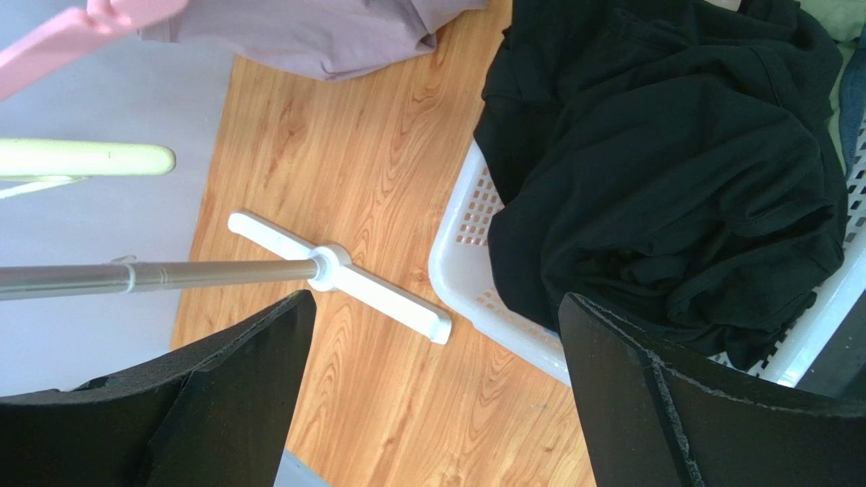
> Measure how far the pink cloth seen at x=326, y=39 is from the gripper's fingertips.
[a] 9.9 inches
[b] 14.9 inches
[c] 22.4 inches
[d] 6.6 inches
b
> How far is the white basket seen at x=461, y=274 from where the picture was taken?
[a] 15.2 inches
[b] 7.7 inches
a
> quick check: the white basket left or right of the tool tip
[a] right
[b] left
a
> Are my finger tips less than 3 inches off from the black garment seen at x=653, y=137?
[a] Yes
[b] No
b
